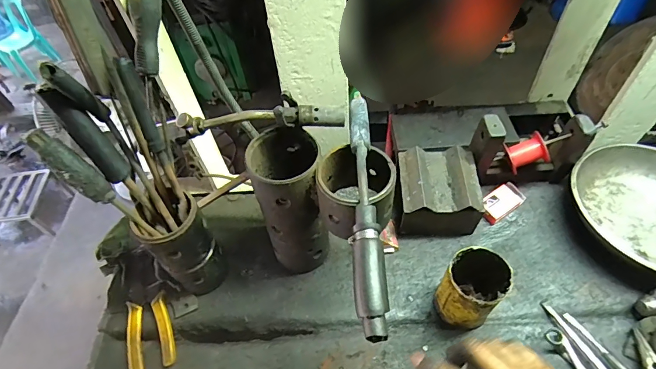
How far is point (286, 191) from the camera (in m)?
0.499
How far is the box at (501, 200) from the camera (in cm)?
63.8
